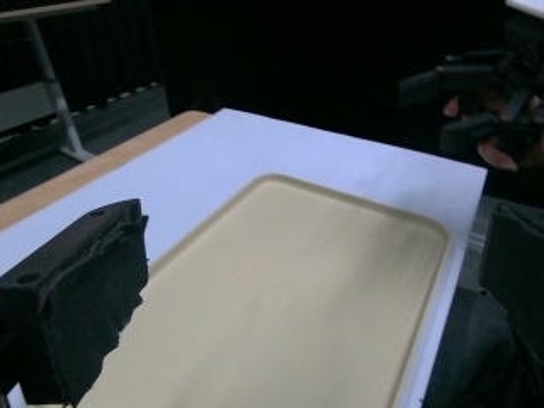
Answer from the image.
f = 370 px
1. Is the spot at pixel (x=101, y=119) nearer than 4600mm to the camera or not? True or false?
True
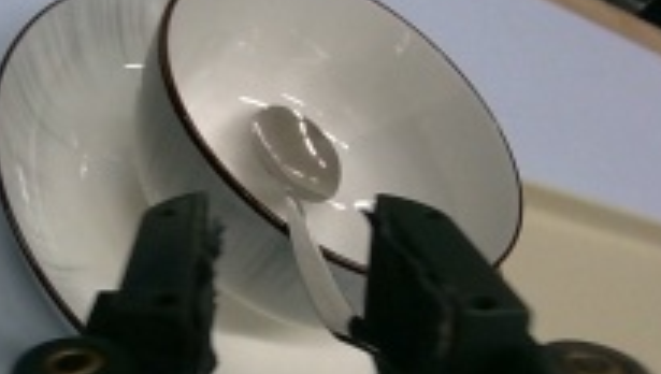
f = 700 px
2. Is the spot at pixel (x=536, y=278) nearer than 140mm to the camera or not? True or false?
False
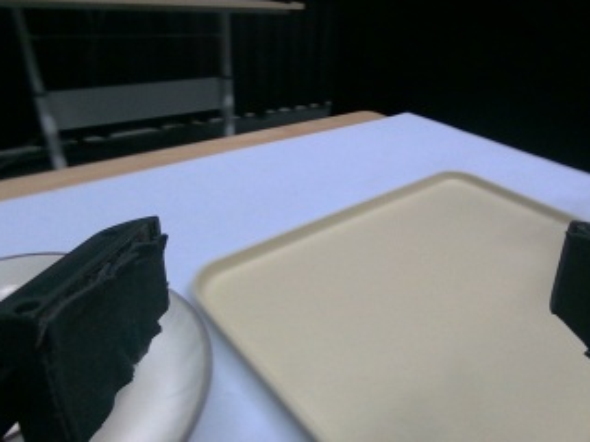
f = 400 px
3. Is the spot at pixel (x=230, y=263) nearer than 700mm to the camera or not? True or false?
True
